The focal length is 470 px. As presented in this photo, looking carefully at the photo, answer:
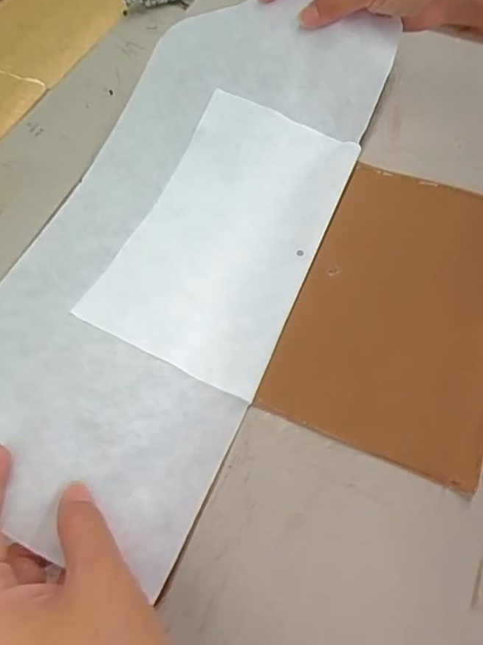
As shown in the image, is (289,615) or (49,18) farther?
(49,18)

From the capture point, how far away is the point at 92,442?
256 millimetres

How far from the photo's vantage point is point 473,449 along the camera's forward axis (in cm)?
26.4

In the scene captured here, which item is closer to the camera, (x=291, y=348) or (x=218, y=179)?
(x=291, y=348)

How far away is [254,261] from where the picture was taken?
31.4 centimetres

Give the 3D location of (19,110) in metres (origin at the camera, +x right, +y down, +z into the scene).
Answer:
(-0.186, -0.179, 0.384)

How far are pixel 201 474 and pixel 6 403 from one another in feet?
0.361

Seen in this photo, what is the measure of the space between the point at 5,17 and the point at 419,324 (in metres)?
0.454

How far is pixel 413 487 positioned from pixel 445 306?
116 mm

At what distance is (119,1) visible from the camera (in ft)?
1.416

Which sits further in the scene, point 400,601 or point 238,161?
point 238,161

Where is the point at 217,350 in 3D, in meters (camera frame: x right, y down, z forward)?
(-0.014, 0.016, 0.291)

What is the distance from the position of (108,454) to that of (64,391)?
0.042 meters

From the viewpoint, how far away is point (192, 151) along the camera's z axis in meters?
0.344

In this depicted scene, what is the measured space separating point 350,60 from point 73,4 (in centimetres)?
29.1

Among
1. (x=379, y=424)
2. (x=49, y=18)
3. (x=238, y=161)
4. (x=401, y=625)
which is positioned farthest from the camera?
(x=49, y=18)

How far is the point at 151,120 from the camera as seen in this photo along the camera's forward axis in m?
0.343

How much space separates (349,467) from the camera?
0.870 ft

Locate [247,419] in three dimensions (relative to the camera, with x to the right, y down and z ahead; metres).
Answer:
(0.004, 0.056, 0.279)

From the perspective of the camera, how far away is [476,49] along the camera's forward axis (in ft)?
1.270

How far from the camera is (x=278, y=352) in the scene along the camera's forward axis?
11.44 inches

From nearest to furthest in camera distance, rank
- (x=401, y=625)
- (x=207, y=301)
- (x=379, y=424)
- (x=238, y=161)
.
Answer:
(x=401, y=625) → (x=379, y=424) → (x=207, y=301) → (x=238, y=161)

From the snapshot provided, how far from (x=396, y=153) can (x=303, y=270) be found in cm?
13.7
